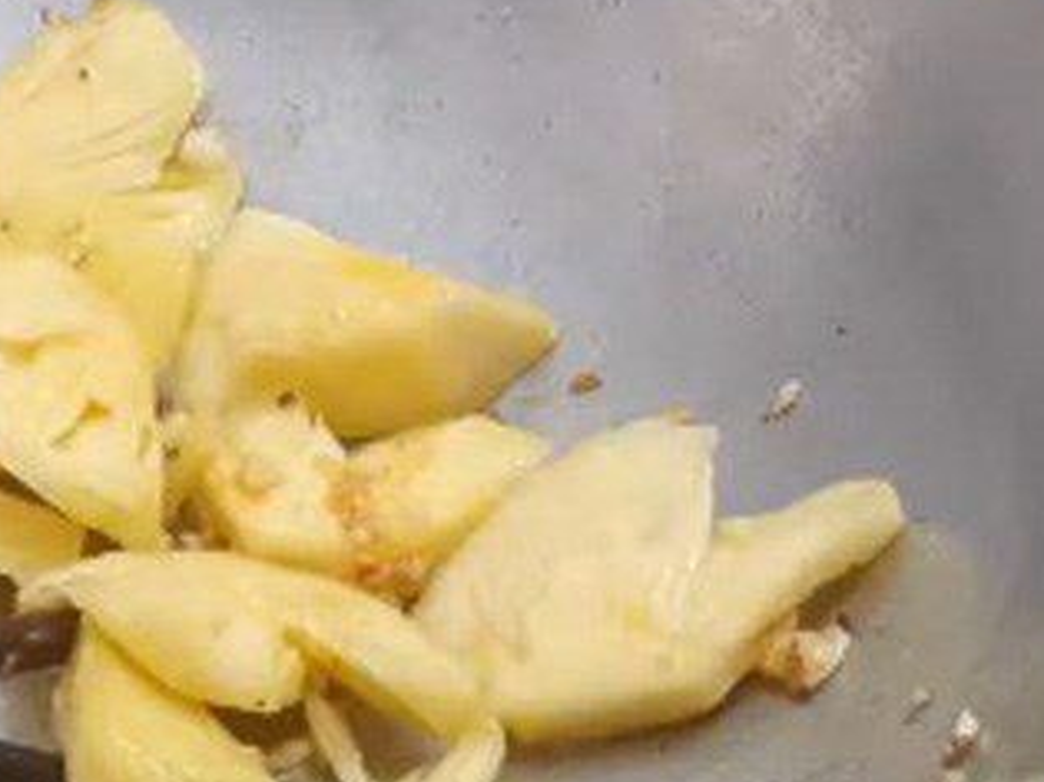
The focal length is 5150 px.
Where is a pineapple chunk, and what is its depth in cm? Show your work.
Pixel: (638, 584)
Edge pixels: (432, 637), (899, 502)
Size in the image = √((899 - 432)² + (637 - 502)²) = 486 px
Actual size ≈ 5.8 cm
Distance = focal length · actual size / size in the image = 5150 · 5.8 / 486 = 61.5 cm
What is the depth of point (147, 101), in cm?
68.2
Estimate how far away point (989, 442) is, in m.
0.609
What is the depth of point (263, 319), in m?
0.651
